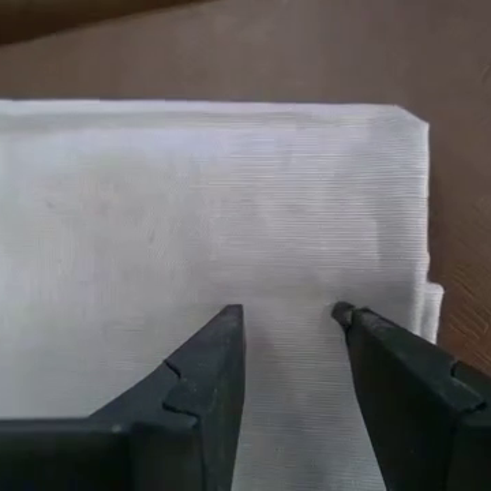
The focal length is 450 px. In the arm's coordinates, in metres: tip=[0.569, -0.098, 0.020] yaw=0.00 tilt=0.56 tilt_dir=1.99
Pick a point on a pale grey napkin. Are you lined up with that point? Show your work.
Pale grey napkin: at (90, 220)
Where the gripper would land: (307, 322)
Offset right in the image ~ -0.062 m
Offset up in the image ~ 0.028 m
Image right, in the arm's axes = (cos(yaw), sin(yaw)) = (cos(0.00), sin(0.00)) = (1.000, 0.000)
Image up, in the arm's axes = (-sin(yaw), cos(yaw)) = (0.000, 1.000)
Move = offset right * image right + offset up * image up = -0.062 * (1.000, 0.000) + 0.028 * (0.000, 1.000) = (-0.062, 0.028) m
Target = tip + move = (0.569, -0.098) + (-0.062, 0.028) = (0.507, -0.070) m
Length of the move = sqrt((-0.062)**2 + 0.028**2) = 0.068 m
Lined up (within 0.02 m)? 0.068 >= 0.02, so no
